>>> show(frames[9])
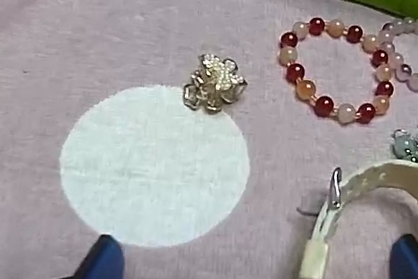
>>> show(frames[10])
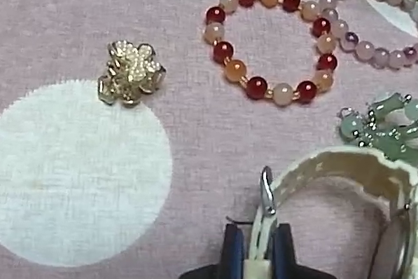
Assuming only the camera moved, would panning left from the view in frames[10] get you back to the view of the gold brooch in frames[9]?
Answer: yes
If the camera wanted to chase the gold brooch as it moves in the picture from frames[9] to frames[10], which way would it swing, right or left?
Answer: left
